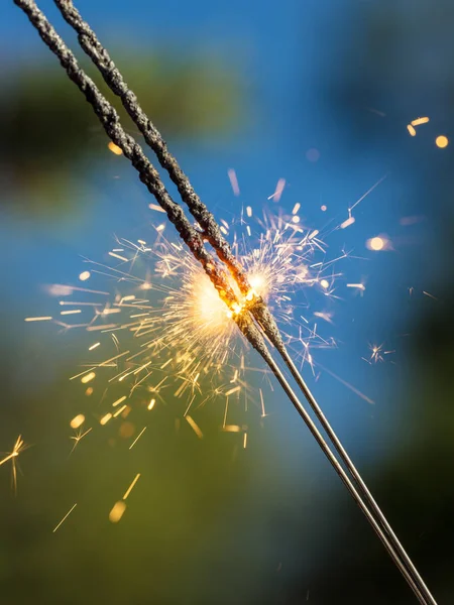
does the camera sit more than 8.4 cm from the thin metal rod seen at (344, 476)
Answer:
Yes.
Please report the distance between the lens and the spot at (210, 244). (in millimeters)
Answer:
147
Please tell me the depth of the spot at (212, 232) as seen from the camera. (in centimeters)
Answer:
14.3
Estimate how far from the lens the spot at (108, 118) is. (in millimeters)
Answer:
133
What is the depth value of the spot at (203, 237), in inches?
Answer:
5.7
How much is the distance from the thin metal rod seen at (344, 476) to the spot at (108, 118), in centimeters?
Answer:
7.6
